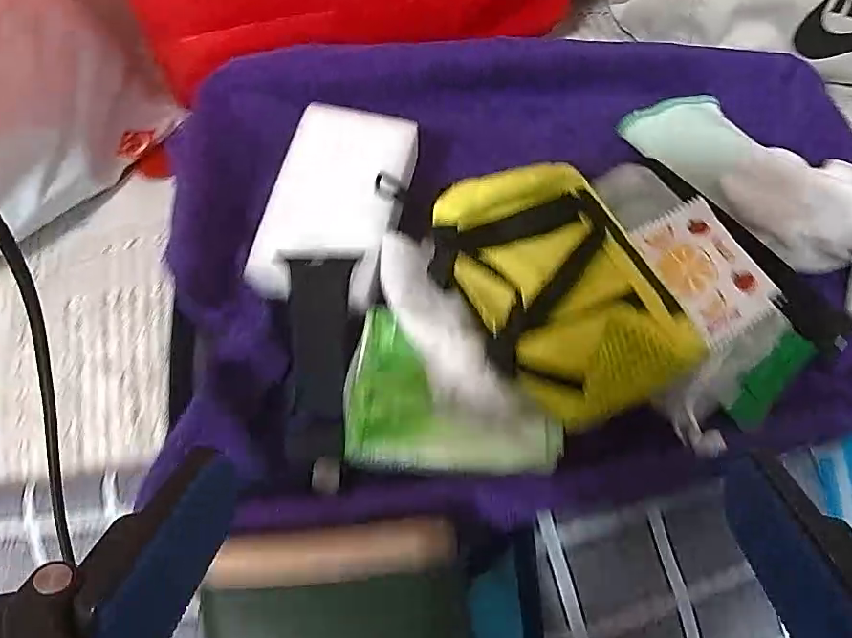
Q: Suppose a fan blew on the yellow black-strapped pouch located at (573, 309) from the side that faces the centre of the picture. Which way would it get pushed, right or left?
A: right
Q: Which half of the photo would you search to find the yellow black-strapped pouch located at (573, 309), right or left?
A: right
